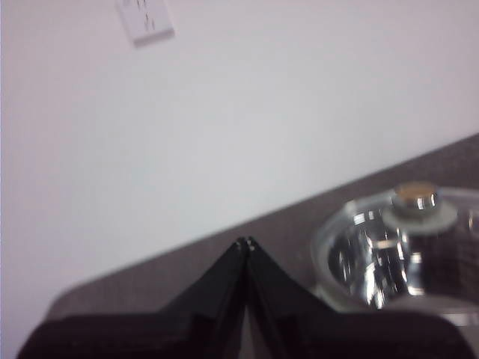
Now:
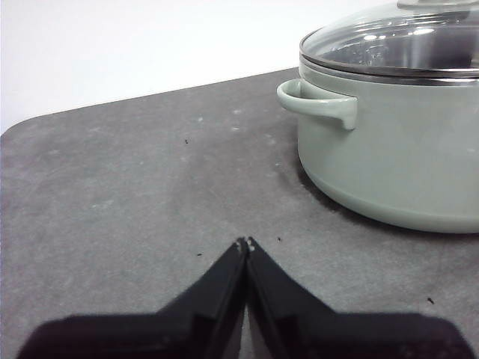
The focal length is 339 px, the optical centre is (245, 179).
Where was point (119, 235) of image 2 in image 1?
out of view
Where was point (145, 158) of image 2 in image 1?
hidden
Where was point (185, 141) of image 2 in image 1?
hidden
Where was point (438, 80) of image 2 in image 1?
hidden
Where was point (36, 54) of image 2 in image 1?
[79, 236]
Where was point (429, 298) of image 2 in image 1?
out of view
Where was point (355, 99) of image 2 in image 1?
hidden
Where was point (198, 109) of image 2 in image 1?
hidden
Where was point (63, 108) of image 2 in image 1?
[103, 276]
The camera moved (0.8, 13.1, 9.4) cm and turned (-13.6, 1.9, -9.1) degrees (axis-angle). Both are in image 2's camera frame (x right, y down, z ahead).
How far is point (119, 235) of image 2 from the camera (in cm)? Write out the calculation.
Match in image 1: out of view, so can't triangulate
Depth ≈ 34.2 cm
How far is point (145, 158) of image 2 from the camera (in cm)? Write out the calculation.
Match in image 1: hidden, so can't triangulate
Depth ≈ 48.4 cm
